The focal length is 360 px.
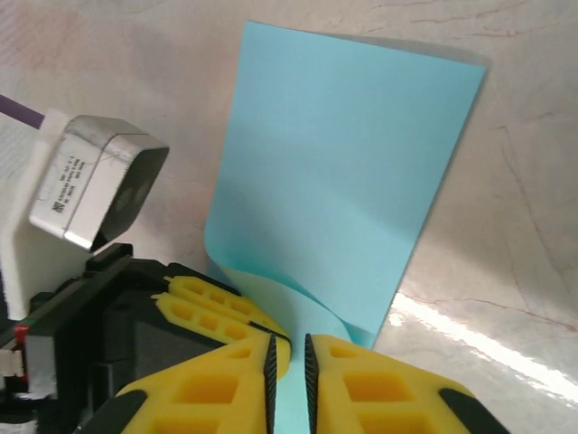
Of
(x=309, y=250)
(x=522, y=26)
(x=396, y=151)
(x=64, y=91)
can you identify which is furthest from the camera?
(x=64, y=91)

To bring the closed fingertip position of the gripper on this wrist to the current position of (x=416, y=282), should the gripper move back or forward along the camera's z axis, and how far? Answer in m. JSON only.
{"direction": "forward", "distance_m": 0.030}

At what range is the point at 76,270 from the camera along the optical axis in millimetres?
155

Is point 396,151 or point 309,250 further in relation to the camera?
point 309,250

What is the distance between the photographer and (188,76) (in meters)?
0.178

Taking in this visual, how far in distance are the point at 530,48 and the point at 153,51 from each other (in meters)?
0.176

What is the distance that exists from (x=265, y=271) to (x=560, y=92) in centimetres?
12.7

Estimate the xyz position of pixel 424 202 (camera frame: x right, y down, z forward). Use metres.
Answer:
(0.046, -0.005, 0.116)

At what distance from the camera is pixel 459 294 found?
11.4cm

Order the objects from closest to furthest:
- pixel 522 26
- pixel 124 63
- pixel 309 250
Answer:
pixel 522 26, pixel 309 250, pixel 124 63

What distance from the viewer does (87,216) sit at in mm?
115

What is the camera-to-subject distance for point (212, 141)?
6.94 inches

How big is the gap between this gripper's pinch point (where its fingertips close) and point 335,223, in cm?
6.0

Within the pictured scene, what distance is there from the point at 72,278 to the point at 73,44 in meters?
0.189

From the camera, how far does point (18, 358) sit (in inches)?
4.30

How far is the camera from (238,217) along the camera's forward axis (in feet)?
0.574

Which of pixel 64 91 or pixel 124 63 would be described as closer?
pixel 124 63

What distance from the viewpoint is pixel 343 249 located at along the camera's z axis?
140mm

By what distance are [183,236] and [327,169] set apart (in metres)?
0.109

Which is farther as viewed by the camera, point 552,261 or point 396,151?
point 396,151

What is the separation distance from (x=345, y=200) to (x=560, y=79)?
71 mm

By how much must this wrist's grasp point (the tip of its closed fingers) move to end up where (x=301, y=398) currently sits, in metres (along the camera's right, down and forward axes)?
(0.007, 0.052, 0.079)

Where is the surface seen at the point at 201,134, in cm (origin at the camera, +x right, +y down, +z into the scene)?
(-4.2, -4.3, 18.0)

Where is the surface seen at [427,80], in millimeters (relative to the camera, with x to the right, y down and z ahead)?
(44, -42, 108)

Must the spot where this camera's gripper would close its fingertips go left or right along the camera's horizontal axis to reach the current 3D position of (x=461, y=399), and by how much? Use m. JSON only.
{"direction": "right", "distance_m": 0.029}

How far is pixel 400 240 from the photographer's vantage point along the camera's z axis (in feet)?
0.406

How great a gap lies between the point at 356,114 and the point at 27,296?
0.454 ft
